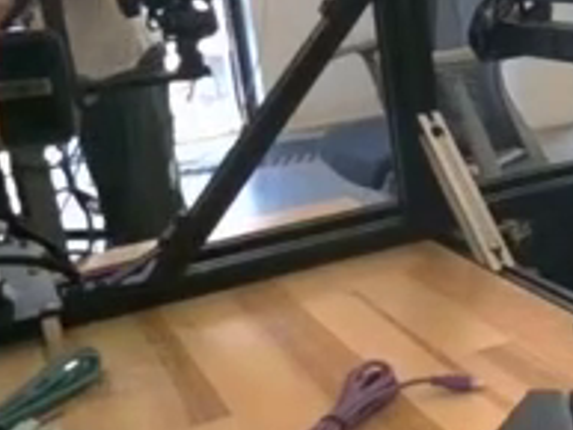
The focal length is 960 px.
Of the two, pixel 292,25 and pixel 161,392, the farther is pixel 292,25.
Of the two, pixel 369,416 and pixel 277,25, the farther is pixel 277,25.
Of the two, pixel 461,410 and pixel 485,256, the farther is pixel 485,256.
